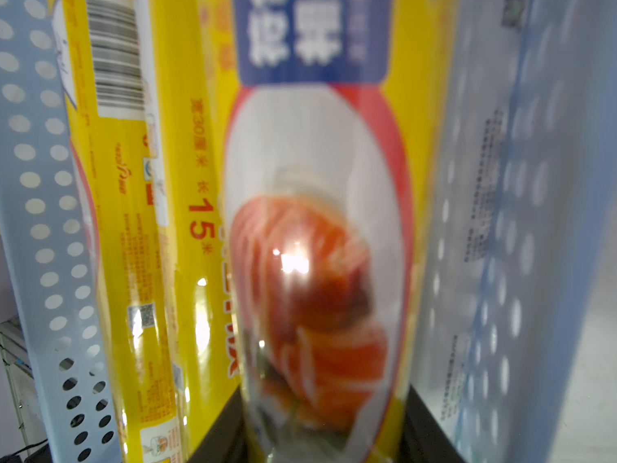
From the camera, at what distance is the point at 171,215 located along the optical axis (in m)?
0.100

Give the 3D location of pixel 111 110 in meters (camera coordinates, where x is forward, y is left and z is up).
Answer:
(0.110, 0.077, 0.044)

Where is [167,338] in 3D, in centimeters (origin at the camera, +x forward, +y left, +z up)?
(13.0, 6.5, -4.6)

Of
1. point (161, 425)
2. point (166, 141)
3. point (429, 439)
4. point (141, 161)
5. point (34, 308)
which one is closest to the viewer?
point (429, 439)

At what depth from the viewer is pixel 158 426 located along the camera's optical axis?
0.446ft

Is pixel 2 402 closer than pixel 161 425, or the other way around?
pixel 161 425

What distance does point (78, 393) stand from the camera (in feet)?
0.701

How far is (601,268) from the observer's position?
105 millimetres

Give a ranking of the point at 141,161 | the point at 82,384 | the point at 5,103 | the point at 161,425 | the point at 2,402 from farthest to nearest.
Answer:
1. the point at 2,402
2. the point at 82,384
3. the point at 5,103
4. the point at 161,425
5. the point at 141,161

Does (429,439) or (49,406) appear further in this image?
(49,406)

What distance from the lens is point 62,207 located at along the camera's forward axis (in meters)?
0.196

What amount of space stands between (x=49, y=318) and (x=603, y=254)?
310mm

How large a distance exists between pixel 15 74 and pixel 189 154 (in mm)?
162

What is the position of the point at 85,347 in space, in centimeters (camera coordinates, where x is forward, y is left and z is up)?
(21.4, 16.7, -8.1)

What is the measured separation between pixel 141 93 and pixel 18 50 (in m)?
0.127

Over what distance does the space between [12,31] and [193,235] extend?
7.09 inches

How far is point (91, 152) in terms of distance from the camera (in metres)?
0.113

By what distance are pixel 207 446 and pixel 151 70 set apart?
0.342ft

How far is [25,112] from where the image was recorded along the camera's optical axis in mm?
174

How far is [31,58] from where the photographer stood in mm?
172

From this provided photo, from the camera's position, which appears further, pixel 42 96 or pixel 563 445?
pixel 42 96

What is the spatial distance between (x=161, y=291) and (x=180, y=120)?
0.232ft

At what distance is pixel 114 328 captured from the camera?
124 millimetres
